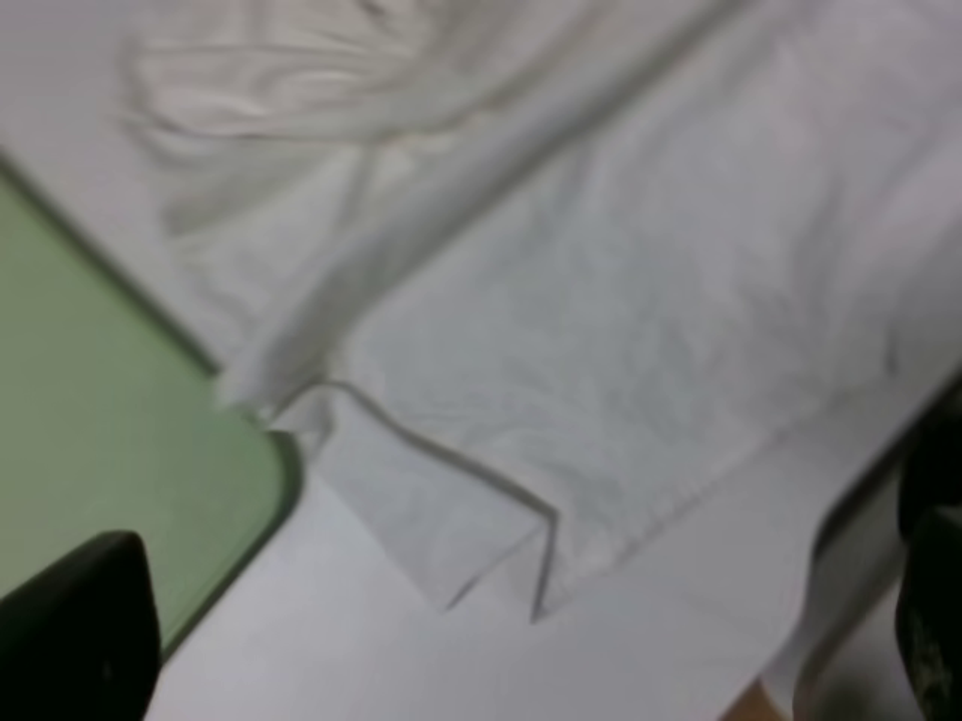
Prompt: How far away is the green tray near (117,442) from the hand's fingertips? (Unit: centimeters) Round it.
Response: The distance from the fingertips to the green tray near (117,442) is 37 centimetres.

